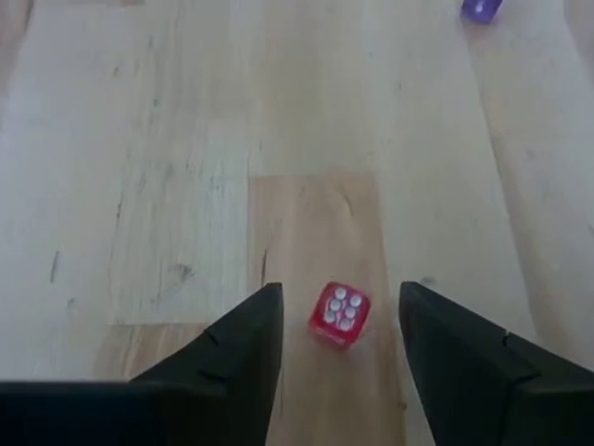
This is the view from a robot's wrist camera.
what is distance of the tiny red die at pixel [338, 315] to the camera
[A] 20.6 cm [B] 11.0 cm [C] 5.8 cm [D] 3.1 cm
[B]
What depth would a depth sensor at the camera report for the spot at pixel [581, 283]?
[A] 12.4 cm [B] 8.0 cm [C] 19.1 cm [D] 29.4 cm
[A]
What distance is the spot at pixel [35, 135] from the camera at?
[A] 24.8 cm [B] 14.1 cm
[B]
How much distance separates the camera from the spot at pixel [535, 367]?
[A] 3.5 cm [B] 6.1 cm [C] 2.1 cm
[B]
